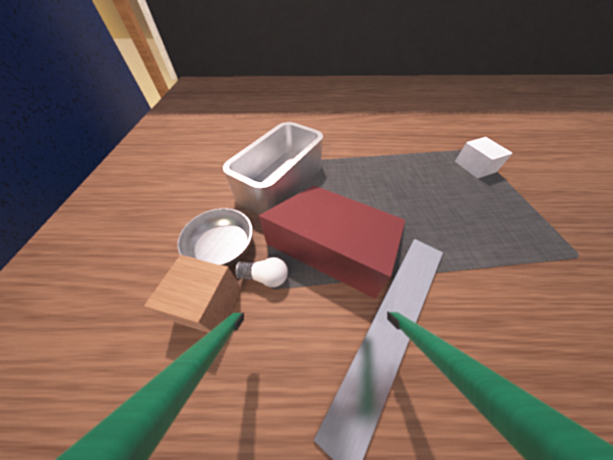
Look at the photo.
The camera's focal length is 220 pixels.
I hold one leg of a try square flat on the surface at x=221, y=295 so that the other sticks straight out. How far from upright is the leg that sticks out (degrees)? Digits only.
90

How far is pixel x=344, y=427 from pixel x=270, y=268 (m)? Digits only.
0.130

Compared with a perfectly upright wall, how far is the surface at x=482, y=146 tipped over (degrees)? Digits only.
89

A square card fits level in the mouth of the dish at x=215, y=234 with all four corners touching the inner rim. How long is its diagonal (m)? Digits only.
0.075

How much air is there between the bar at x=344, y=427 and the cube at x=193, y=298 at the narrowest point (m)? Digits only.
0.107

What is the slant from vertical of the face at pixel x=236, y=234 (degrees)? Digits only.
90

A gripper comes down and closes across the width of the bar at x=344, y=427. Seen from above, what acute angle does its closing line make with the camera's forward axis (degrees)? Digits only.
55

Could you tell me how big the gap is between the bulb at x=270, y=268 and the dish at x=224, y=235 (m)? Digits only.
0.005

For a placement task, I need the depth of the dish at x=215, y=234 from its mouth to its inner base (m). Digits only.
0.019

